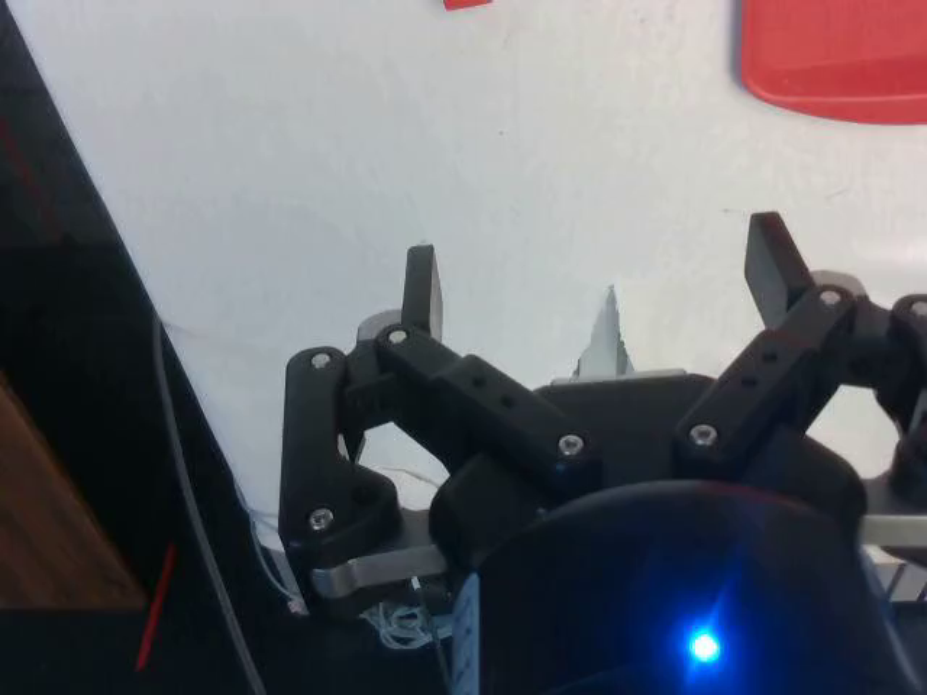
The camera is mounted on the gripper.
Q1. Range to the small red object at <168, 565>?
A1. Approximately 136.3 centimeters

